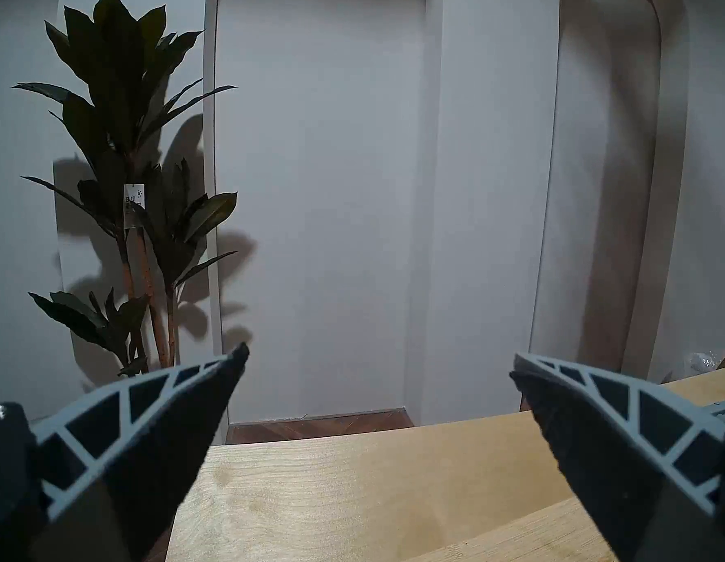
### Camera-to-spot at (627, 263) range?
The depth is 1.96 meters.

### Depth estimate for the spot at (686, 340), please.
It's 1.96 meters away.

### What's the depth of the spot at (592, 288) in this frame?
1.95 meters from the camera.

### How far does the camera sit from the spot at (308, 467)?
About 0.48 meters.

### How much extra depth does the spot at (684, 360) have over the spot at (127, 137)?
Roughly 0.96 meters.

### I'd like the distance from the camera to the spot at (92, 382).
The camera is 1.39 meters from the spot at (92, 382).

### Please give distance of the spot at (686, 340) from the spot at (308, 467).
Close to 2.39 meters.

